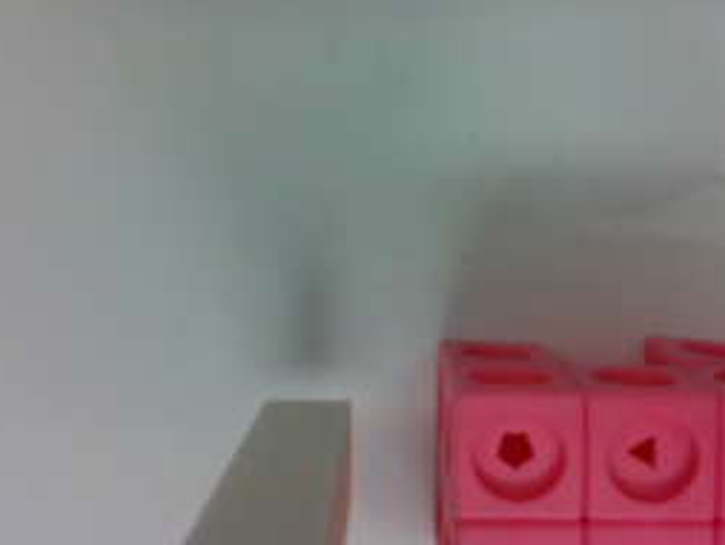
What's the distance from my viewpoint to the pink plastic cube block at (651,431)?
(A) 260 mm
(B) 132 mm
(B)

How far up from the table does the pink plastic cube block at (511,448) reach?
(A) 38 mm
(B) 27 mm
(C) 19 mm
(A)

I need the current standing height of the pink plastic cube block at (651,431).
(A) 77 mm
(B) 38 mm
(B)

